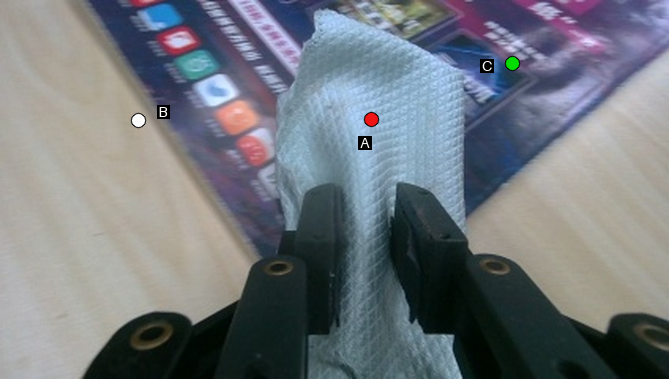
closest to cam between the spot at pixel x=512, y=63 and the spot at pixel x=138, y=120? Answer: The spot at pixel x=138, y=120
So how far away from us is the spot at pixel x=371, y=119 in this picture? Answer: 10.0 centimetres
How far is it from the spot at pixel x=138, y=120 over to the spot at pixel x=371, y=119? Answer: 9.2 centimetres
